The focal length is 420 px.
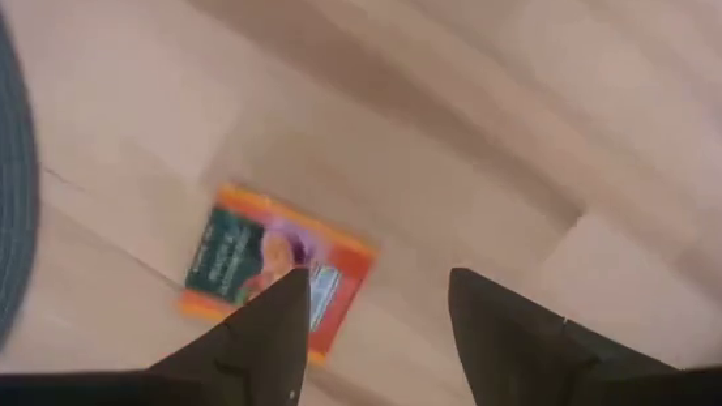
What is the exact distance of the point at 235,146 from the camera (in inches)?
7.33

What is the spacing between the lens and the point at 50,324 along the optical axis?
20.1cm

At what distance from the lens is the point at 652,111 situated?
0.189 m

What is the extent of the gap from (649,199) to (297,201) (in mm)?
161

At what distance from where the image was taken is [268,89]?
0.596 ft

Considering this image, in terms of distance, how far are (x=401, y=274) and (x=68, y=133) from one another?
164mm

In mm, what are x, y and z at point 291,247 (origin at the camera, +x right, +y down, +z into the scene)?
(-32, 21, 196)

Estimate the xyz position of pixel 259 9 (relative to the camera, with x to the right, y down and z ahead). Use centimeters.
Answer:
(-4.2, -8.0, 17.5)

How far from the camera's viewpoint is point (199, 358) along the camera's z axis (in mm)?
59

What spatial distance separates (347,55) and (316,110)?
0.026 m

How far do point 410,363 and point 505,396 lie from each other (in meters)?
0.140

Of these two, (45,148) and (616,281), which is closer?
(45,148)

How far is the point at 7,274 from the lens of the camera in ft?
0.633

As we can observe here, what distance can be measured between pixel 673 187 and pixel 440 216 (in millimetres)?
106

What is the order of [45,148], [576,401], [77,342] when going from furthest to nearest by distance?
[77,342], [45,148], [576,401]

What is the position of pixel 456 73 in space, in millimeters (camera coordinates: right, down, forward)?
(40, -55, 183)

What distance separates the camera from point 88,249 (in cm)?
19.4

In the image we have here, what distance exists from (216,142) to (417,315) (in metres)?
0.124

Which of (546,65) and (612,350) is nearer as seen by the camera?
(612,350)

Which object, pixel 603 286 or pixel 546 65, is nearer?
pixel 546 65

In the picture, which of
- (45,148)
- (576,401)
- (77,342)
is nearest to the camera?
(576,401)

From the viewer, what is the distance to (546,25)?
7.08 inches

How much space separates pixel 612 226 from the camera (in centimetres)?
19.9
